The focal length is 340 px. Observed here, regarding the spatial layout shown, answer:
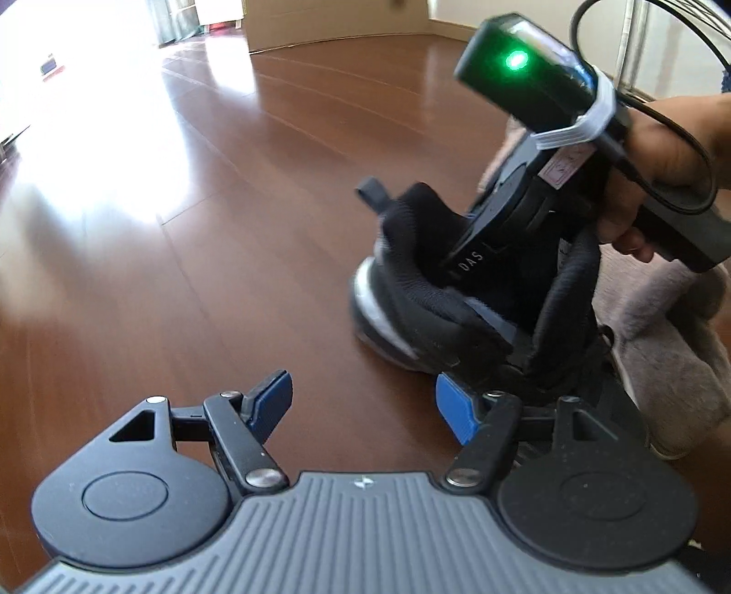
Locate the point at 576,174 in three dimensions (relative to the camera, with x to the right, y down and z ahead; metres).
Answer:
(0.105, -0.062, 0.139)

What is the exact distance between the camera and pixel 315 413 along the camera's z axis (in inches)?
10.78

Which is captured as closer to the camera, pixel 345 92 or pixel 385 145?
pixel 385 145

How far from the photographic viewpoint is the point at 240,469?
63 mm

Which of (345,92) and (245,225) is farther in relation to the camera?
(345,92)

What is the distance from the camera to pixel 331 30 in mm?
1086

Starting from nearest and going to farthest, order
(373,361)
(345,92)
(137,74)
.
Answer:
(373,361)
(345,92)
(137,74)

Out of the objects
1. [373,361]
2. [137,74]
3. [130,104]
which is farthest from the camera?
[137,74]

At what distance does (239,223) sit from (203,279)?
95mm

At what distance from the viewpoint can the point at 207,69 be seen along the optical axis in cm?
103.9

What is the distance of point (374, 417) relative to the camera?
270mm

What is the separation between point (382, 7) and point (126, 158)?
3.826ft

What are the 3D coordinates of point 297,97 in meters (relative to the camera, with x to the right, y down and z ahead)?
(-0.158, -0.469, 0.682)

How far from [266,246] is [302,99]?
0.479m

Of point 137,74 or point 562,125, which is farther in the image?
point 137,74

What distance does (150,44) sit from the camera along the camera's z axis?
7.676 ft

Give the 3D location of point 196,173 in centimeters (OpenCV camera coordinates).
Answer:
(-29.4, -21.9, 51.3)

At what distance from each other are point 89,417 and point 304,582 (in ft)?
1.255

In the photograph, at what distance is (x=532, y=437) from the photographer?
86mm

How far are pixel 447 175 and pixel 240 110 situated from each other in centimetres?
53.1

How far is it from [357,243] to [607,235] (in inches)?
10.76

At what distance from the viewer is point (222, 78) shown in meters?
0.894

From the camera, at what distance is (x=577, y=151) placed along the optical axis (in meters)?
0.129
